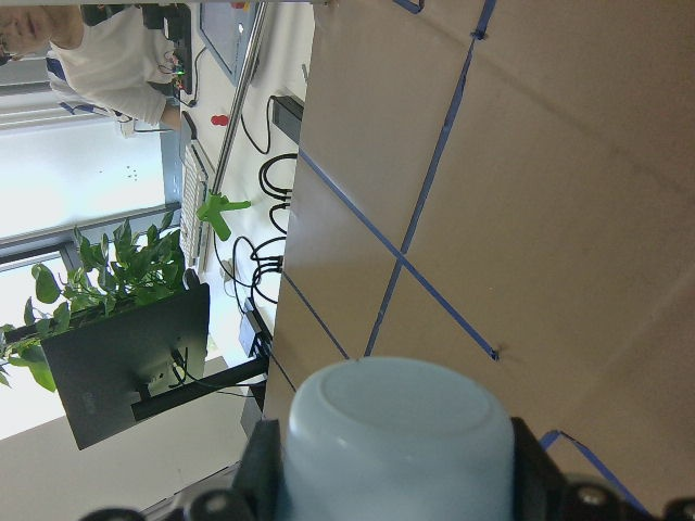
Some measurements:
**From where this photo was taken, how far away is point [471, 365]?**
Roughly 21.1 inches.

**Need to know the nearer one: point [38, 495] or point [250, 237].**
Pretty sure it's point [250, 237].

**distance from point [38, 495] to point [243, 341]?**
Just about 61.8 inches.

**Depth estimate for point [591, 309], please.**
Estimated at 15.8 inches.

